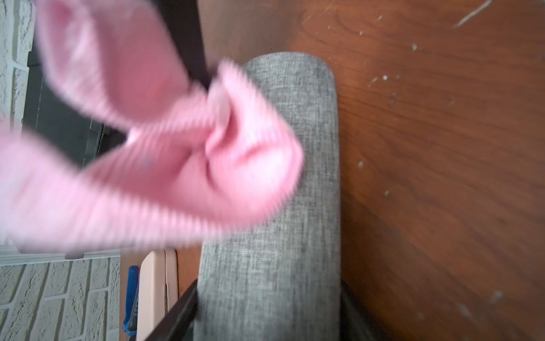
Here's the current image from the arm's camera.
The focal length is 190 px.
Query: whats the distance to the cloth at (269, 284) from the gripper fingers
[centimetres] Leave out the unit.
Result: 2
